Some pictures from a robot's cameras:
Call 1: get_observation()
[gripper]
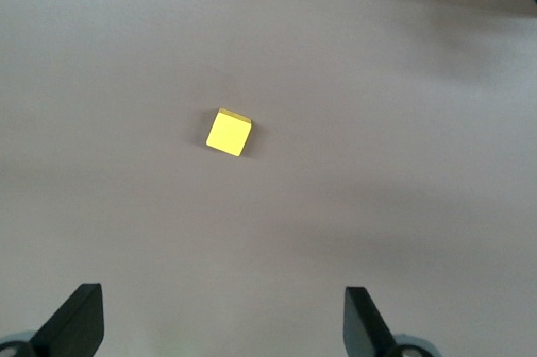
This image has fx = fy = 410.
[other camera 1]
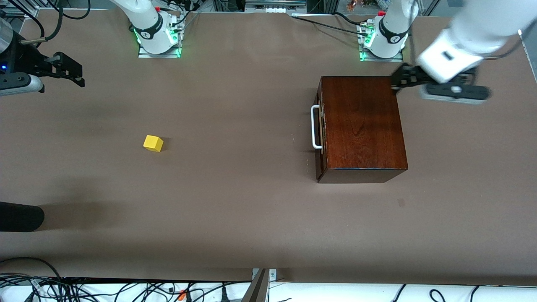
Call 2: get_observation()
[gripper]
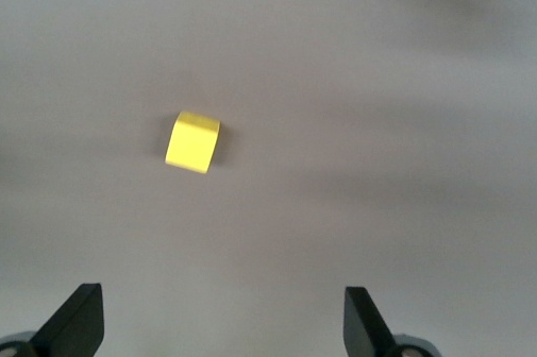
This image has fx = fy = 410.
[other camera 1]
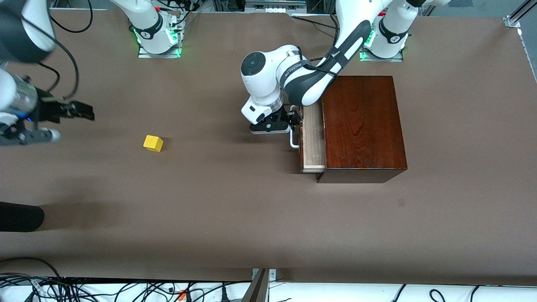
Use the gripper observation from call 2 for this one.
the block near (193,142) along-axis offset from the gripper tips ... 30 centimetres.
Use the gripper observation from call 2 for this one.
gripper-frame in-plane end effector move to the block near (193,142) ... Left 6 centimetres / up 3 centimetres.
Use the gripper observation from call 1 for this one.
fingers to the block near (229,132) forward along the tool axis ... 41 centimetres.
